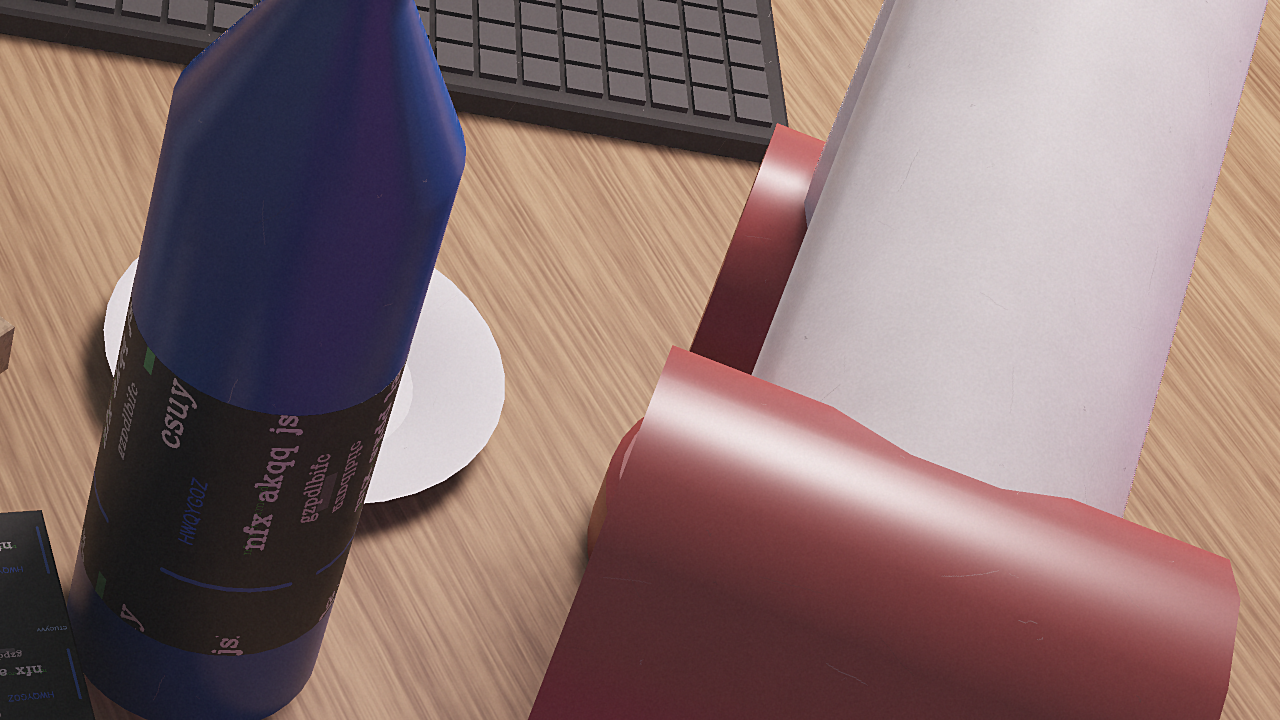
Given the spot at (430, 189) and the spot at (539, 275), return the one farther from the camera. The spot at (539, 275) sits farther back.
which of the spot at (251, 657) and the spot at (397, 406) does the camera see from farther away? The spot at (397, 406), I'd say.
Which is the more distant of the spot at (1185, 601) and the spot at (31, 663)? Looks like the spot at (31, 663).
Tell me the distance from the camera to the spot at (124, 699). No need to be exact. Its depth is about 99 cm.
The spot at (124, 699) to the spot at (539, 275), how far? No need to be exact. Straight line: 29 cm.
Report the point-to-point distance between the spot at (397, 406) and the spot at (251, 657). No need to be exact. They're about 17 cm apart.
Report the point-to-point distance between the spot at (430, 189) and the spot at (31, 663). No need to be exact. Approximately 20 cm.
